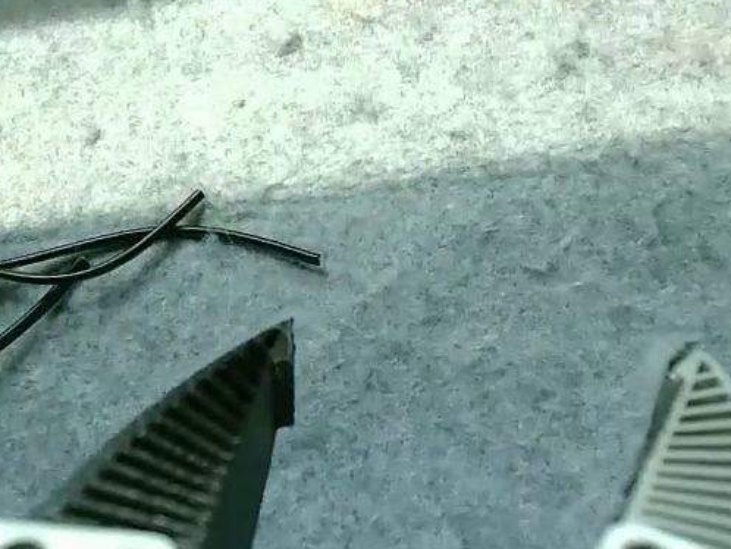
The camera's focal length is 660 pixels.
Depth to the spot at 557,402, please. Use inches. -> Somewhere near 9.0 in.
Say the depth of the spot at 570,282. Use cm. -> About 23.4 cm.
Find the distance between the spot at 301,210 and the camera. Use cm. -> 24.3 cm, roughly.
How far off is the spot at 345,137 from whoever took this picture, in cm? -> 24.7 cm, roughly.
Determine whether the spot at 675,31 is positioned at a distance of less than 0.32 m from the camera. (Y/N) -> Y
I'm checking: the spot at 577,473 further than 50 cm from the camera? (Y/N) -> N
